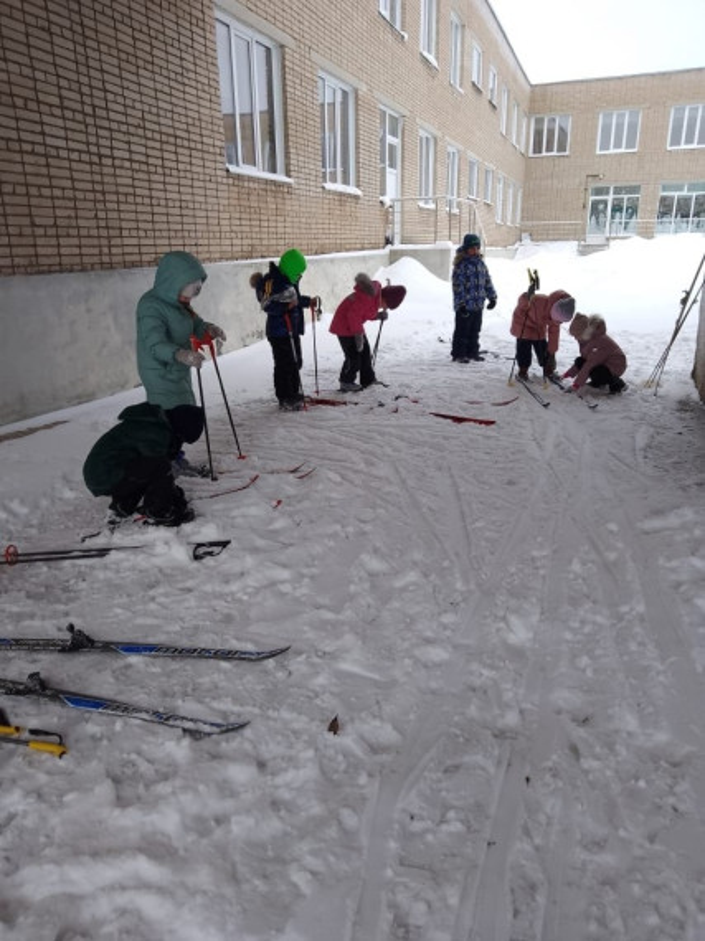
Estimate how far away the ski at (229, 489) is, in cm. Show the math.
Endpoints: (202, 499), (260, 475)
Real size ≈ 42.8 cm
Apparent size = √((260 - 202)² + (499 - 475)²) = 63 px
Focal length ≈ 630 px
Depth = focal length × real size / apparent size = 630 × 42.8 / 63 = 428.0 cm
